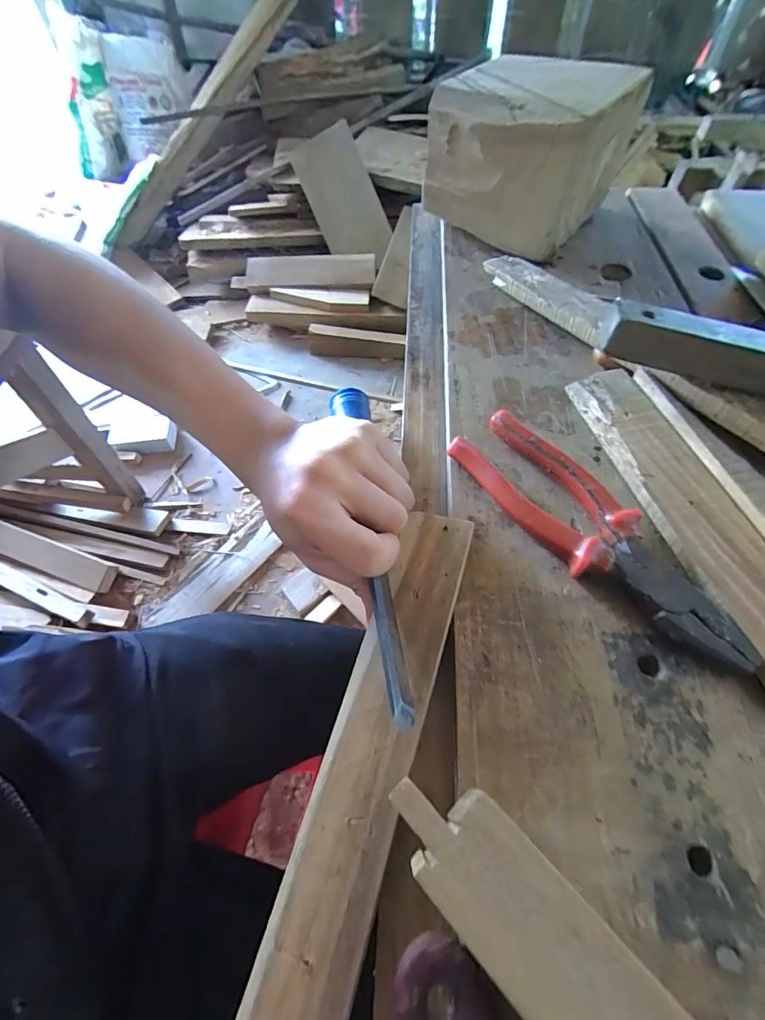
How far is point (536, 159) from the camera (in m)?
0.354
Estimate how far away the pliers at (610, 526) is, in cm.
23.7
